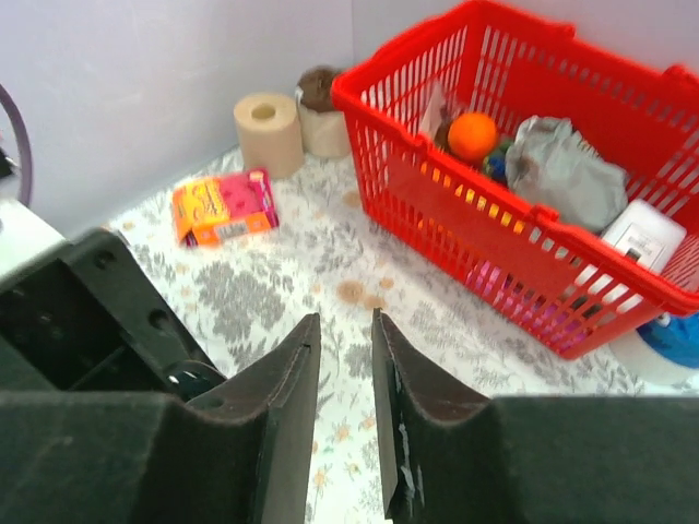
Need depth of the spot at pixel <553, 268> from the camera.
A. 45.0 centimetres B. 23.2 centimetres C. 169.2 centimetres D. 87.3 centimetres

A

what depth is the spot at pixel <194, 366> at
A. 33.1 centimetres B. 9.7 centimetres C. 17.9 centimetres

C

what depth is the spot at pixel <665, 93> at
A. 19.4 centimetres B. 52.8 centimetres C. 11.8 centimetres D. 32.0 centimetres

B

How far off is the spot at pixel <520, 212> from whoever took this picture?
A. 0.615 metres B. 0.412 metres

B

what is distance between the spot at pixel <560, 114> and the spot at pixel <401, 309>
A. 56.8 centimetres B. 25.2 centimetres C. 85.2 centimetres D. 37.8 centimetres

D

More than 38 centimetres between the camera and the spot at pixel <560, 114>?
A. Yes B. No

A

